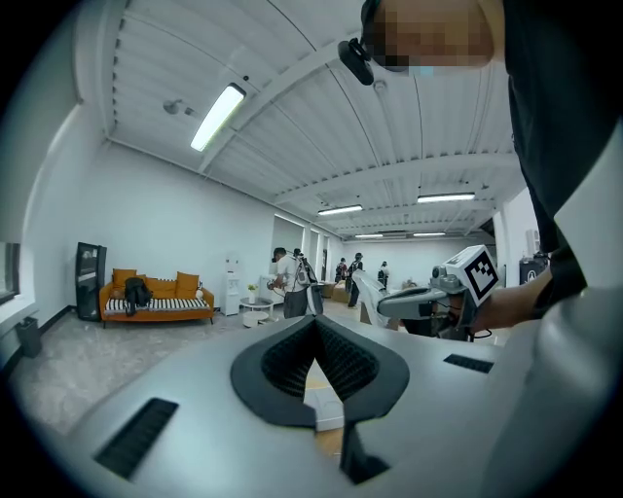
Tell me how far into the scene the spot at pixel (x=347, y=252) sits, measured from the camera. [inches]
243.7 in
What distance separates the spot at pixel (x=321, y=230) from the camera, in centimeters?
574.1 cm
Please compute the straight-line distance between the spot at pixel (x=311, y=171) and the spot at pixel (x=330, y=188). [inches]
20.2 in
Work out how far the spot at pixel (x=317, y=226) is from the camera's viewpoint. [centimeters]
560.5 cm
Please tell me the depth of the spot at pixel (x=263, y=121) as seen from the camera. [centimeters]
154.9 cm
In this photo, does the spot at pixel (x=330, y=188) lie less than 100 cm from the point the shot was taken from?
no
